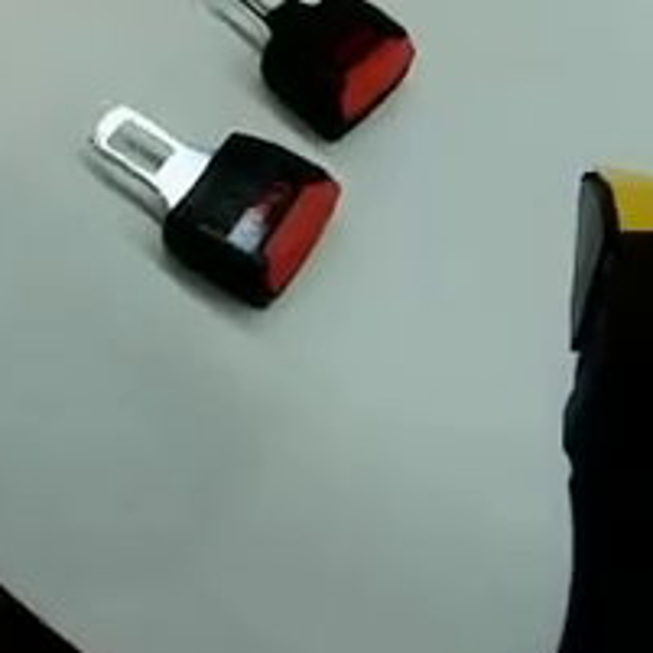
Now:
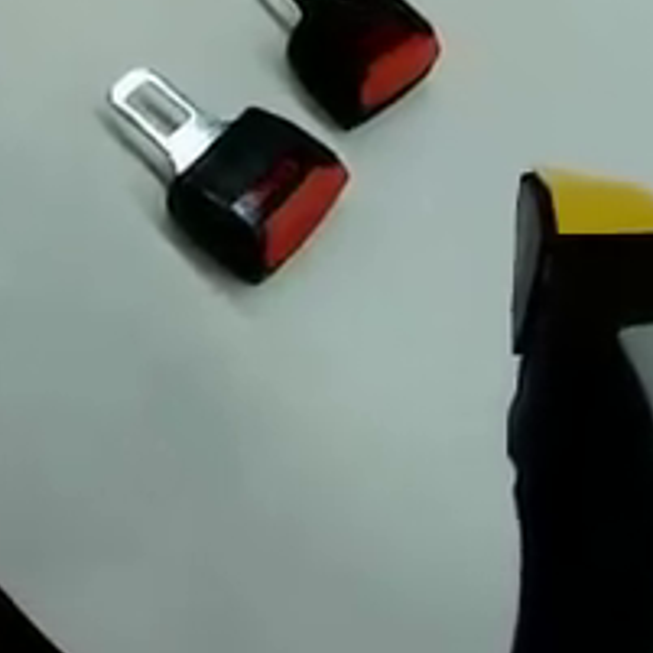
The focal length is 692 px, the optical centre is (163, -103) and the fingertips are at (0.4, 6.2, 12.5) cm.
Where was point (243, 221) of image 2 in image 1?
[242, 249]
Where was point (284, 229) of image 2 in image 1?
[283, 252]
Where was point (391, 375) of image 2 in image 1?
[412, 381]
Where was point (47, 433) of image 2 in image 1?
[73, 478]
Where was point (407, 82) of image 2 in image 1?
[386, 87]
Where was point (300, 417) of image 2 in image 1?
[326, 433]
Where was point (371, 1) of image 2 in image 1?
[340, 10]
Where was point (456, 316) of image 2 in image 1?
[469, 314]
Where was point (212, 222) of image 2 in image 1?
[211, 253]
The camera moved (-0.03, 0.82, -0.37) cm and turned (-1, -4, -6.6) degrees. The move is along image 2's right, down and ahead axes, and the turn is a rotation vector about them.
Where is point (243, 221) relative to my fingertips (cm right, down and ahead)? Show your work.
Same point in image 1: (242, 249)
Lens distortion: too large to triangulate
Depth by eye: about 20.8 cm
Right of the camera: about 2.6 cm
Down from the camera: about 10.6 cm
Offset = (right, down, depth) - fingertips = (2.6, 10.6, 20.8) - (0.4, 6.2, 12.5) = (2.2, 4.4, 8.3) cm
Would closing now pinch that exact spot? no
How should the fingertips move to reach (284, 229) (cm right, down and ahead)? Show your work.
Same point in image 1: (283, 252)
Lens distortion: too large to triangulate
Depth by eye: about 21.0 cm
Right of the camera: about 4.0 cm
Down from the camera: about 11.1 cm
Offset = (right, down, depth) - fingertips = (4.0, 11.1, 21.0) - (0.4, 6.2, 12.5) = (3.6, 4.9, 8.5) cm
Would closing now pinch that exact spot? no
